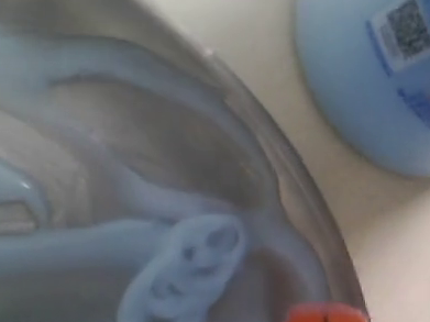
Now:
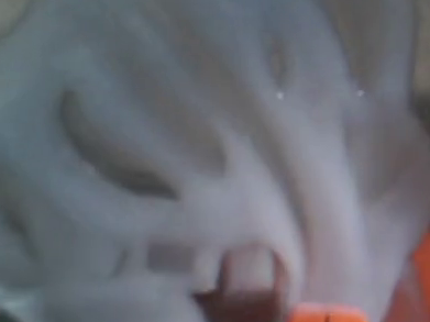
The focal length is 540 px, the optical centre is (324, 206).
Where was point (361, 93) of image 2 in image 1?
out of view
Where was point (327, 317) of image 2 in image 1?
moved
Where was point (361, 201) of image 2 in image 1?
out of view
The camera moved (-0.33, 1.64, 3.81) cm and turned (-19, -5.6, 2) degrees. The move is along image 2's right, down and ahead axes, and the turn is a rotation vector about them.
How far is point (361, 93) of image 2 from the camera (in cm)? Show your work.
In image 1: out of view, so can't triangulate
Estimated depth ≈ 11.4 cm
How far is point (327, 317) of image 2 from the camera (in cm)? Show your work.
In image 1: it moved, so can't triangulate
Estimated depth ≈ 11.4 cm
